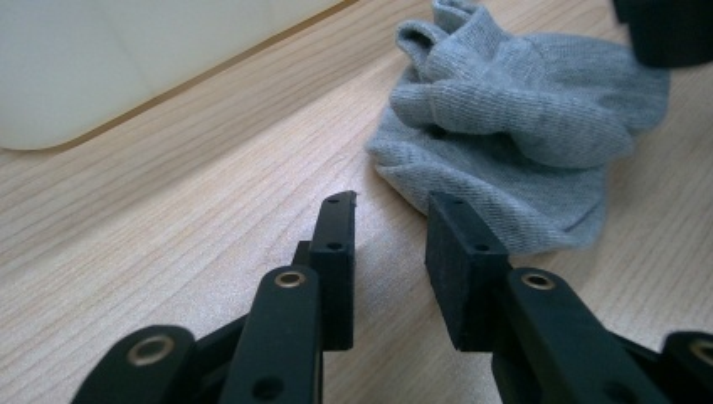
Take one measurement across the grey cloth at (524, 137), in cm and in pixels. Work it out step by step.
Real span ≈ 6.3 cm
Endpoints: (390, 99), (608, 161)
Span in the image = √((608 − 390)² + (161 − 99)²) = 227 px
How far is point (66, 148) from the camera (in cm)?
13.4
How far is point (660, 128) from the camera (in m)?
0.137
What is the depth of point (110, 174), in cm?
12.8
